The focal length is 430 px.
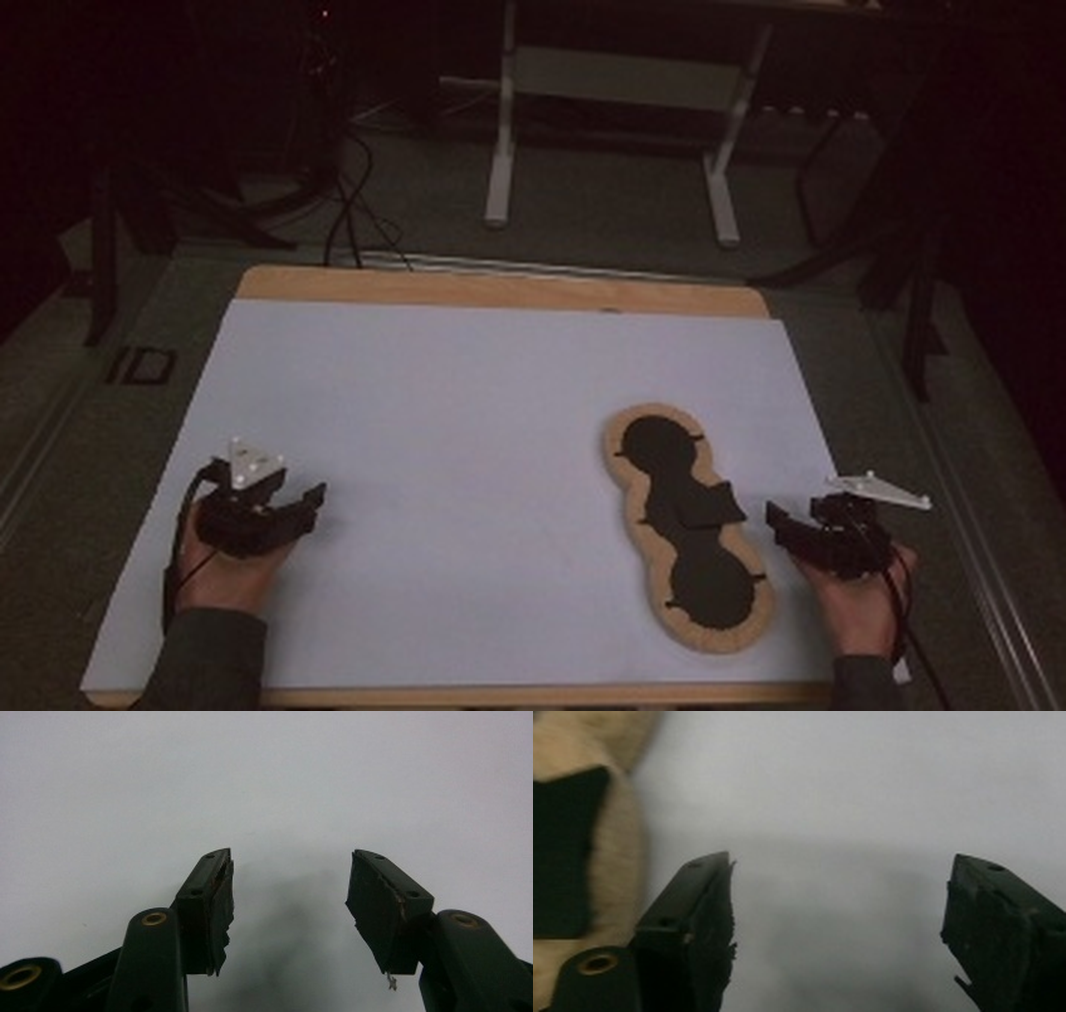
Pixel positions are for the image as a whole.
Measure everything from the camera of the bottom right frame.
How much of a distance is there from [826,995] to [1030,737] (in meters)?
0.126

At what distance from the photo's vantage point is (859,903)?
0.440 ft

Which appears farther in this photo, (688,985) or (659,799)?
(659,799)

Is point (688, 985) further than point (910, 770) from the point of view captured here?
No

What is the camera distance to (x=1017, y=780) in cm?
15.5

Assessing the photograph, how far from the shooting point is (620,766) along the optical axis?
16.0 cm

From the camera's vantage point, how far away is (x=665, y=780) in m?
0.161

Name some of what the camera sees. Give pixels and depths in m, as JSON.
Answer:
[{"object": "board", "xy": [618, 829], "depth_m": 0.129}]

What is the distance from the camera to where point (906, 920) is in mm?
131

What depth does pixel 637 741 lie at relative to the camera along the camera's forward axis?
0.164 meters

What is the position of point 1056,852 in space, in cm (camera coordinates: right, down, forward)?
(8.5, -0.3, 14.0)

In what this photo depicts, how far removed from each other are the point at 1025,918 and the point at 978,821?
0.085m

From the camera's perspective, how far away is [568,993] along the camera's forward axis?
6.0 centimetres

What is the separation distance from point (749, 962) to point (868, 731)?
10.1 cm

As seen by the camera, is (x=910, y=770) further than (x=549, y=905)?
Yes

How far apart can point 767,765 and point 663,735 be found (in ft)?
0.151

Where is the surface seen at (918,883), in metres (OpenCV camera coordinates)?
(0.038, 0.007, 0.137)

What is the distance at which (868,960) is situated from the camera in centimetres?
12.5
